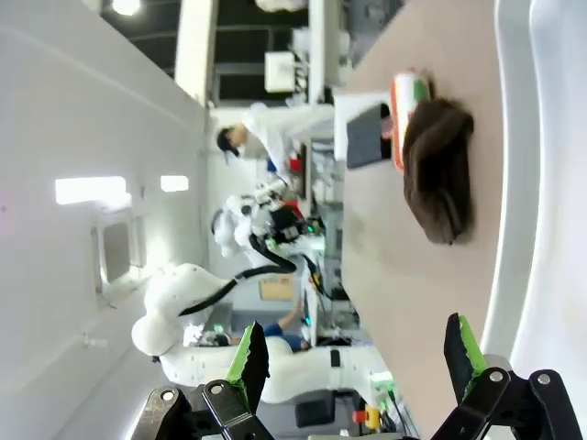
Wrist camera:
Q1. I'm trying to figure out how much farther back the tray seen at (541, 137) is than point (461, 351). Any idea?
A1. Approximately 83 millimetres.

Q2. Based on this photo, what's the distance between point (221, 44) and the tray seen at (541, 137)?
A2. Approximately 6599 millimetres.

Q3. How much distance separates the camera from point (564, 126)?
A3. Approximately 157 millimetres.

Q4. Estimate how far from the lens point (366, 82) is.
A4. Approximately 682 millimetres.

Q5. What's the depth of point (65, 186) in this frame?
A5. Approximately 2037 millimetres.

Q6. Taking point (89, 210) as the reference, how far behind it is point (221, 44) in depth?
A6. Approximately 3231 millimetres.

